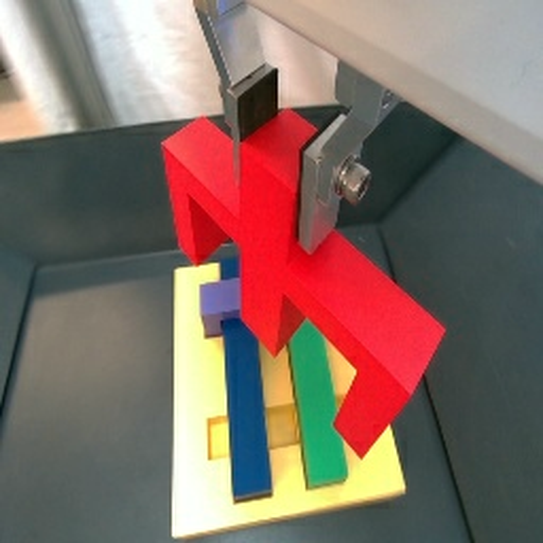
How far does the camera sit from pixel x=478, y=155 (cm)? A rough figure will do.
42 centimeters

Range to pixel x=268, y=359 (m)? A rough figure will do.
0.38 meters

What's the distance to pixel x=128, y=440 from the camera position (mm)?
393 millimeters

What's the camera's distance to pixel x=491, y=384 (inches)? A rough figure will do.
14 inches

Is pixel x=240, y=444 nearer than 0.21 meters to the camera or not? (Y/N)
N

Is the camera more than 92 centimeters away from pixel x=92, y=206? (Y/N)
N

